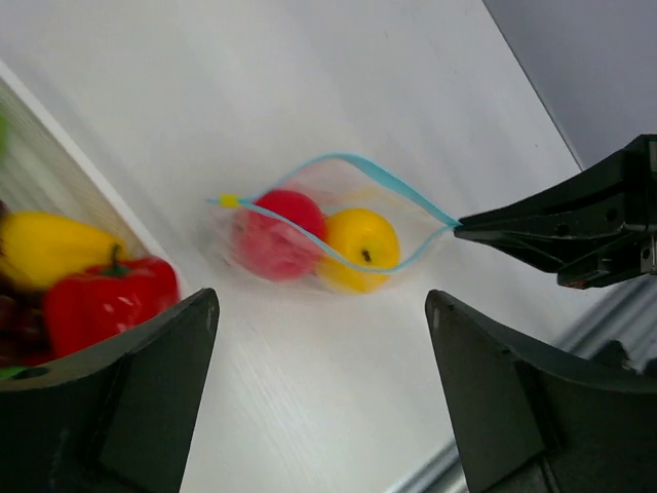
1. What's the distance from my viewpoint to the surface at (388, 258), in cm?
Roughly 36.7 centimetres
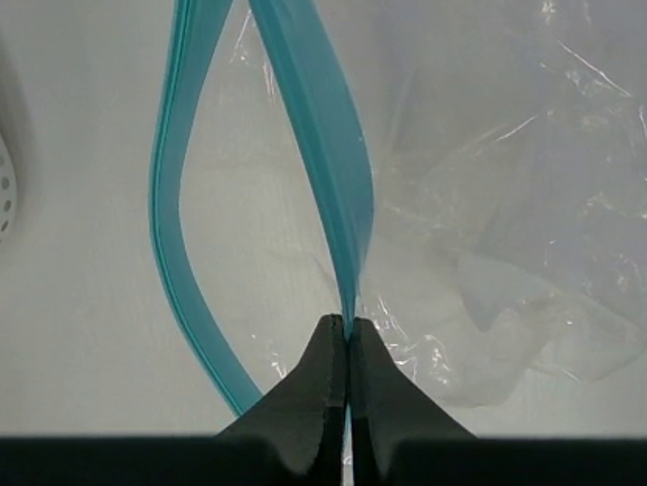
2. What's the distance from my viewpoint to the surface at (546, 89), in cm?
Roughly 24.0 centimetres
